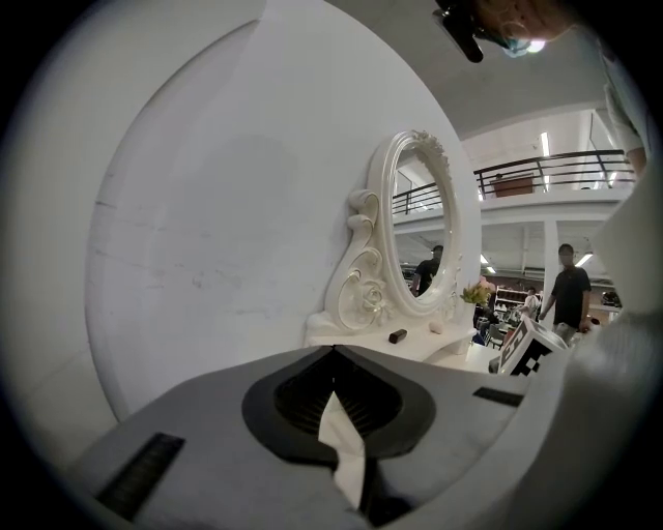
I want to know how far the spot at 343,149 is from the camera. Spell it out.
thirty-five centimetres
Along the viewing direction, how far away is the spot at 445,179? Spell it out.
fifty-seven centimetres
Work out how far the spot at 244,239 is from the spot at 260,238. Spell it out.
three centimetres
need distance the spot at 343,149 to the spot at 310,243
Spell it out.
twenty-seven centimetres
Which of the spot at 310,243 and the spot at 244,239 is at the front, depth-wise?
the spot at 244,239
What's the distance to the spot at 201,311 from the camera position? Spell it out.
twenty-two centimetres
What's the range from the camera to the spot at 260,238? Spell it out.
twenty-seven centimetres
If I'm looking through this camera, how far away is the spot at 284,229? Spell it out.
twenty-nine centimetres
